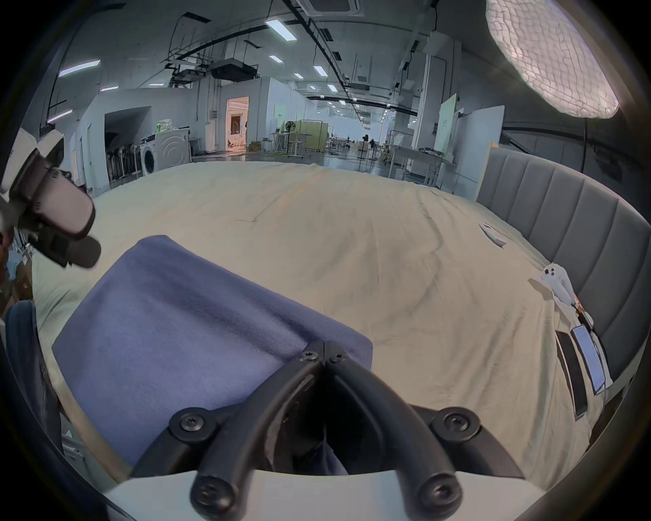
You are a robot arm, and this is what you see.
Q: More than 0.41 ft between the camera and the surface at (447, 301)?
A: Yep.
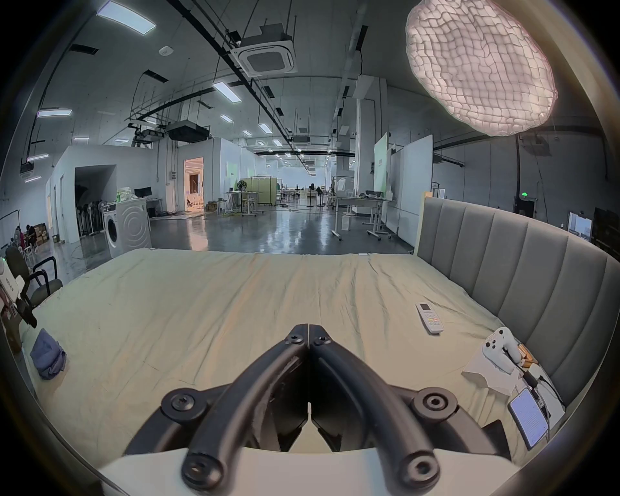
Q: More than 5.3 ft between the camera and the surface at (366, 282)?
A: Nope.
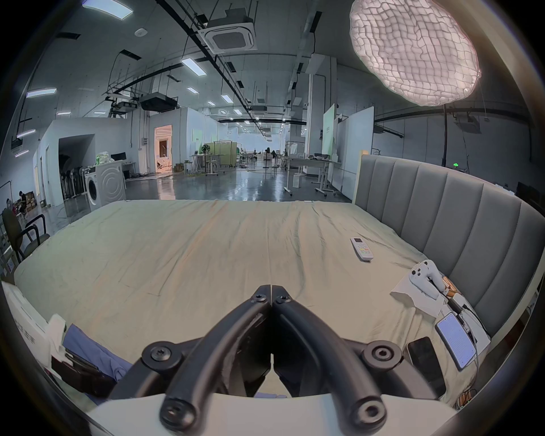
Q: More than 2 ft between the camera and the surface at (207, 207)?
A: Yep.
